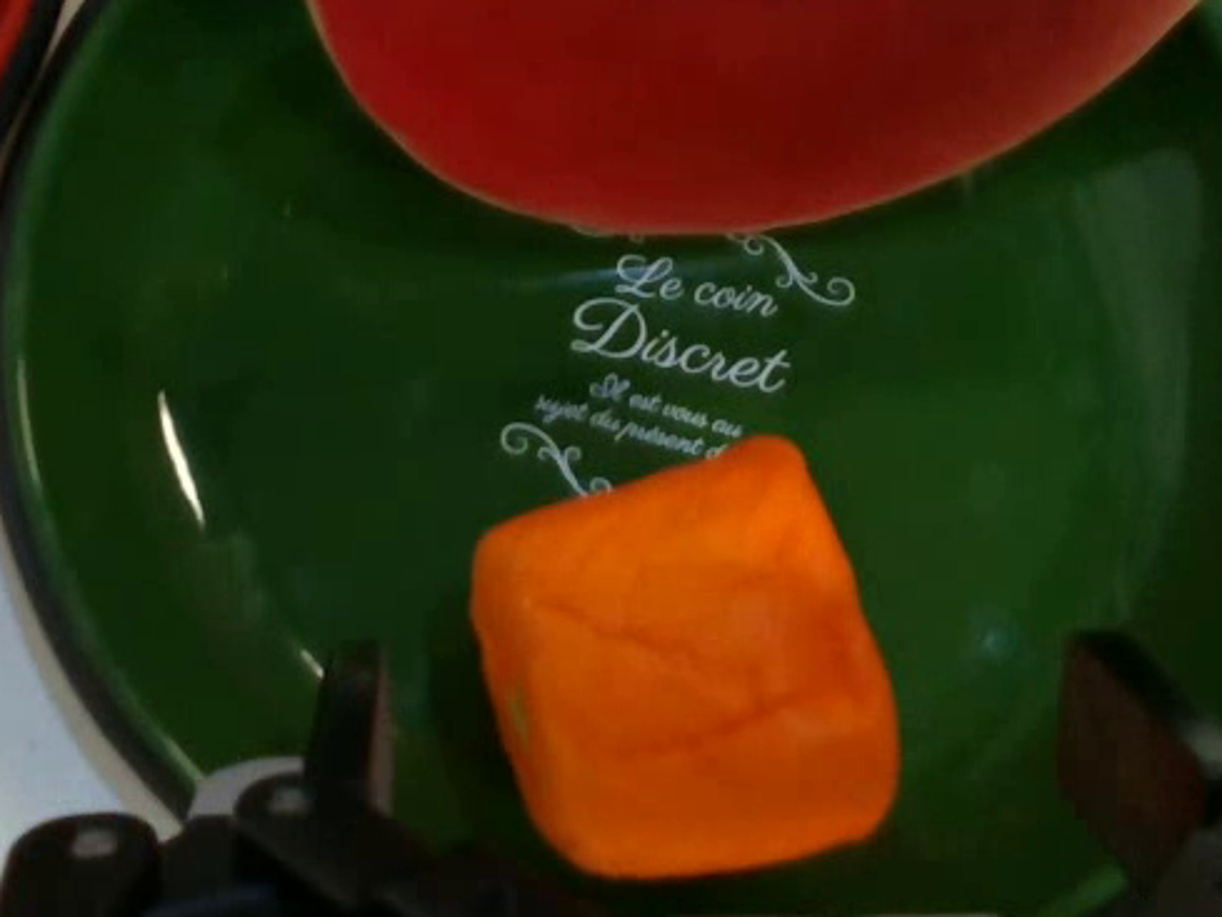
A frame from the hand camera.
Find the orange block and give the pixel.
x=688, y=660
